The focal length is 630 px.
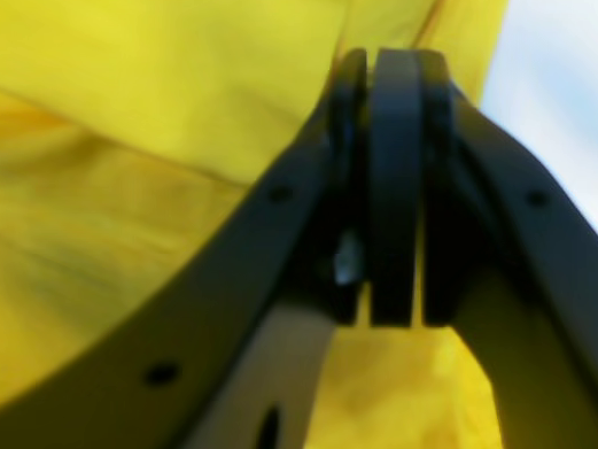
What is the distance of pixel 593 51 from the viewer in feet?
0.470

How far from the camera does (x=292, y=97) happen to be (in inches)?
5.84

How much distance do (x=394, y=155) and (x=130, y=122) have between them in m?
0.092

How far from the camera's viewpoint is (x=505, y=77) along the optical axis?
0.494 feet

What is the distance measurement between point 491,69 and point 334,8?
43mm

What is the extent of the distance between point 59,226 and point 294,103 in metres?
0.069

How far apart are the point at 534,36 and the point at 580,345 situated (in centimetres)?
10.9

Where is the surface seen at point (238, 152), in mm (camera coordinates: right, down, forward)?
(-14, -18, 155)

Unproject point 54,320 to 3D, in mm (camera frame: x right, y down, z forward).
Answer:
(-61, 24, 178)

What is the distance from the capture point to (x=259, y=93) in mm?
150

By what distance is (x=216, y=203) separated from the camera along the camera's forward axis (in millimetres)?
160

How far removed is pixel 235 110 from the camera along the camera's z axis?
0.152 metres

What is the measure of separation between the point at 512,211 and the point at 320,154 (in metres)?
0.029

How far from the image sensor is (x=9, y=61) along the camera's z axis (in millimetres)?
162

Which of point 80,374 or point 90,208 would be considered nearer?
point 80,374

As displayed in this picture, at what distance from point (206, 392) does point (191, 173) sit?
0.344ft

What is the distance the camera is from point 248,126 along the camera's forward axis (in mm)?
152

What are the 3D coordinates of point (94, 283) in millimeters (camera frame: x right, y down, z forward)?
(-50, 14, 173)

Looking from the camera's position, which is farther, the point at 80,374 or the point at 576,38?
the point at 576,38

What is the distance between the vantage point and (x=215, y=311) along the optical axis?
69 mm
